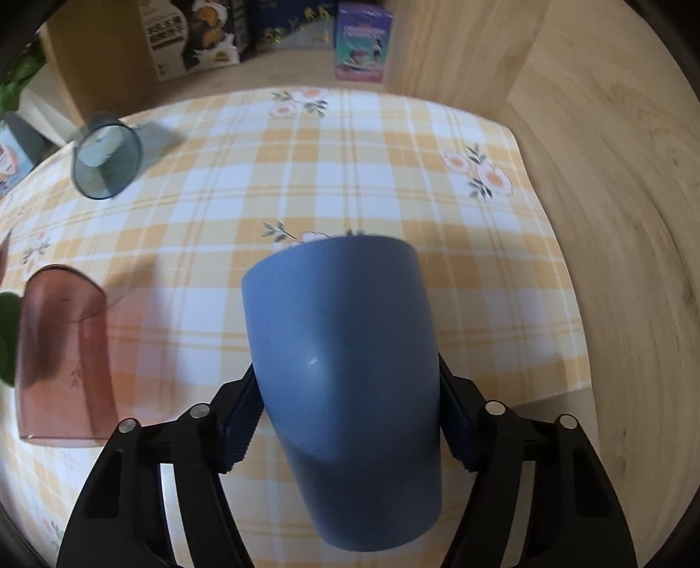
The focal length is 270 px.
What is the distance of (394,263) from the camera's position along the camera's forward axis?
0.272ft

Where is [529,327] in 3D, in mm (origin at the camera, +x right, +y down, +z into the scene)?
(125, 25, 152)

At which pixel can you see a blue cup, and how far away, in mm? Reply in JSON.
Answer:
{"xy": [346, 363], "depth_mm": 72}

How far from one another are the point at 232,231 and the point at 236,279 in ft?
0.11

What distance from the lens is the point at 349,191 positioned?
18.0 cm

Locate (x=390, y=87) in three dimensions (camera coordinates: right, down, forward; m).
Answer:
(0.057, -0.252, 0.263)

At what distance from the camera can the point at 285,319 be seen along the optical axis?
0.253 ft

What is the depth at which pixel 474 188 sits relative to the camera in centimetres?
19.5

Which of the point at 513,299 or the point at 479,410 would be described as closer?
the point at 479,410

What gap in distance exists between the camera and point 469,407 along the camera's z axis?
76 mm

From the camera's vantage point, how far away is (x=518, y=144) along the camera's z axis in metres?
0.22

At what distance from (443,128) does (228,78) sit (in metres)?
0.34

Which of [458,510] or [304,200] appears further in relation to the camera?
[304,200]

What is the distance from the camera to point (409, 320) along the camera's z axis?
0.265 feet

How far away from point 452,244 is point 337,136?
13.2cm

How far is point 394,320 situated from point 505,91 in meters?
0.32

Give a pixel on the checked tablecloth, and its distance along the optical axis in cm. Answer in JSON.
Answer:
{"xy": [350, 166], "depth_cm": 19.0}

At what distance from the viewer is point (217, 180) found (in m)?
0.18
